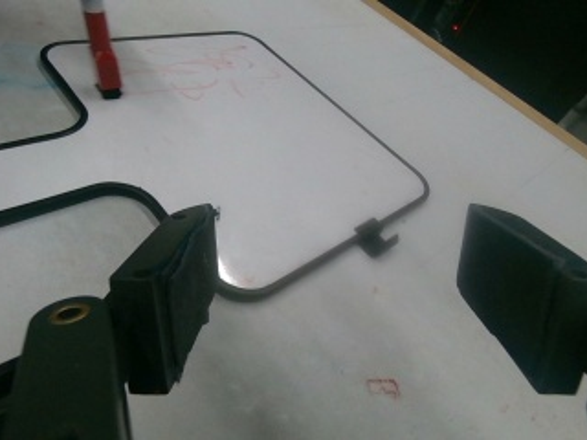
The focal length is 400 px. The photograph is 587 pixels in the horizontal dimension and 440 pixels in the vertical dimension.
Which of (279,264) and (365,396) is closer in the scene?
(365,396)

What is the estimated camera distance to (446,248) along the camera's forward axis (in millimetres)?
222

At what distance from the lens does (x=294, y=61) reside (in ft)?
1.058

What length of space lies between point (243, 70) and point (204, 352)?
0.205 metres

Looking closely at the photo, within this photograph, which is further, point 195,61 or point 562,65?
point 562,65

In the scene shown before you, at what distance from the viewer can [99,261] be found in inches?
6.20

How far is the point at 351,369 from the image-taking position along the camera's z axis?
15.7 centimetres

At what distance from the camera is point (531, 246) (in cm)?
7.8

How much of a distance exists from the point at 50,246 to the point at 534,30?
1860 millimetres

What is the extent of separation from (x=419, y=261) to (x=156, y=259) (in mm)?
162

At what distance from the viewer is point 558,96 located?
145.5cm

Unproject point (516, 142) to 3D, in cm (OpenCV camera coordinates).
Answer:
(19.6, -6.9, 34.2)

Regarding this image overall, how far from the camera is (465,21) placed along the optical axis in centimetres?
177.7

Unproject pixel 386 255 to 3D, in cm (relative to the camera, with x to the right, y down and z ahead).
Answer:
(4.8, 1.8, 20.4)

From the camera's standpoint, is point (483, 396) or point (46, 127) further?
point (46, 127)

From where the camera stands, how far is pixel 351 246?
200mm

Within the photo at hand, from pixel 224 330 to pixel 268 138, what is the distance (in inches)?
4.90
